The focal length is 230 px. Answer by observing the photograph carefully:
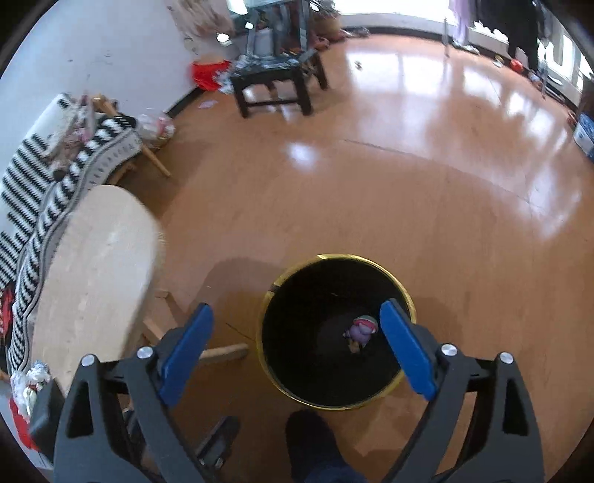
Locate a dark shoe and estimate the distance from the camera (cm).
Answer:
[316,438], 38.0 cm

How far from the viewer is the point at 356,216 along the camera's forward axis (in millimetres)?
694

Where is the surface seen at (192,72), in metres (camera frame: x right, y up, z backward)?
(-0.942, 1.526, -1.445)

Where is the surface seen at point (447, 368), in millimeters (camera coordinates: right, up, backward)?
(55, -46, -61)

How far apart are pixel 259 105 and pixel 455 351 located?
1.29 meters

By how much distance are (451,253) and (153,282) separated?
0.71 meters

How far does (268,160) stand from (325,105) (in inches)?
18.47

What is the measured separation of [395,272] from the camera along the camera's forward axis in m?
0.58

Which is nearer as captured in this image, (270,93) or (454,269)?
(454,269)

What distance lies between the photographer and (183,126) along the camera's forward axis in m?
1.37

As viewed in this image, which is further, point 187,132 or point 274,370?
point 187,132

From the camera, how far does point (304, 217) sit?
0.74 meters

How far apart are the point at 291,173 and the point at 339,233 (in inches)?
12.75

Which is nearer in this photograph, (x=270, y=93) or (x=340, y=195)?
(x=340, y=195)

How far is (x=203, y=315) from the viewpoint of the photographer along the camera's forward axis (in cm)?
10.0

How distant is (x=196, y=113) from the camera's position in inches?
56.08

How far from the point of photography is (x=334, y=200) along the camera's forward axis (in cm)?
74.0

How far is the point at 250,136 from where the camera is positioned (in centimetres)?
104.3
